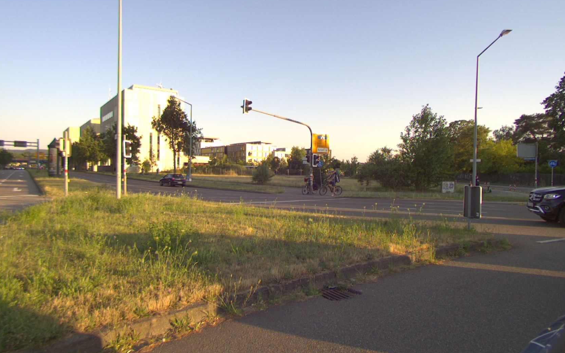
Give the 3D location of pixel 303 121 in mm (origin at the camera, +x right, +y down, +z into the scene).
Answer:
(1568, -3994, 25724)

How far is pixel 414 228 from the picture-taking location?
24.4ft

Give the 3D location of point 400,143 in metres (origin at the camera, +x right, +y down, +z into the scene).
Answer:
(11.18, -3.01, 32.33)

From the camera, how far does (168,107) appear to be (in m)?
44.7

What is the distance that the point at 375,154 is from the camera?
104 ft

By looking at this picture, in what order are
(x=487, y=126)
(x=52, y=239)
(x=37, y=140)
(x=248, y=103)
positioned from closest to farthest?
(x=52, y=239) → (x=248, y=103) → (x=37, y=140) → (x=487, y=126)

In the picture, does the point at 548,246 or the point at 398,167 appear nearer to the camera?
the point at 548,246

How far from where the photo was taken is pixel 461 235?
740 cm

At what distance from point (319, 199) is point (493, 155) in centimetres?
6213

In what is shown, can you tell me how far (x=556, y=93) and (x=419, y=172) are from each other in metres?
44.3

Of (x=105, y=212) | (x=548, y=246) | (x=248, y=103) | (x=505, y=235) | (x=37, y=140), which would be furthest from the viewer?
(x=37, y=140)

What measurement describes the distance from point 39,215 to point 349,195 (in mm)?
18981

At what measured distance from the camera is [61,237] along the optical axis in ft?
19.1

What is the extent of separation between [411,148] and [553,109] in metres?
43.0

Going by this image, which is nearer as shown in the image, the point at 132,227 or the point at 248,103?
the point at 132,227

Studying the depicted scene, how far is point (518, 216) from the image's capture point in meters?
13.2

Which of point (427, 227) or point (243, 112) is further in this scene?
point (243, 112)

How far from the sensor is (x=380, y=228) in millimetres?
7917

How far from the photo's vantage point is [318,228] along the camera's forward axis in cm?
776

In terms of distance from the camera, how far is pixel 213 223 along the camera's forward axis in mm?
8328

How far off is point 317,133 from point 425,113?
11.6 metres

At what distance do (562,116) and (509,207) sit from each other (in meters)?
55.5

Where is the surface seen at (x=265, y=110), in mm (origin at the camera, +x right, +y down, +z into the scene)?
(-1140, -4341, 23082)
